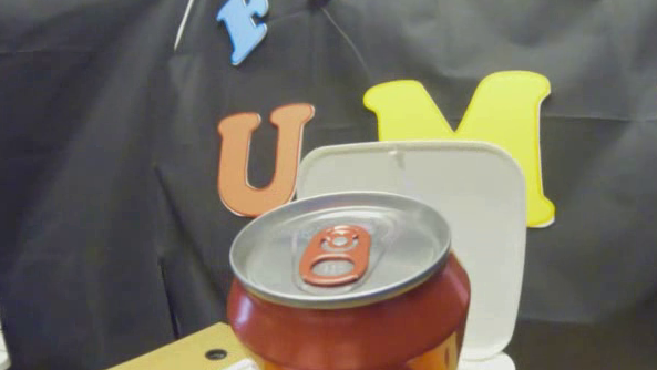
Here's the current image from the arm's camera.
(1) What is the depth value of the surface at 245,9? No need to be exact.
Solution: It's roughly 99 centimeters from the lens.
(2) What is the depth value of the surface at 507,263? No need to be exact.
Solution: It's roughly 23 centimeters from the lens.
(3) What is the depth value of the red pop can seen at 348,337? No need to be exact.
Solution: It's roughly 7 centimeters from the lens.
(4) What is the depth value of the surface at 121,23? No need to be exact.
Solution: It's roughly 102 centimeters from the lens.
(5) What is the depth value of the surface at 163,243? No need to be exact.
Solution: It's roughly 106 centimeters from the lens.
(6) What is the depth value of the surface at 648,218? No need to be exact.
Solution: It's roughly 38 centimeters from the lens.
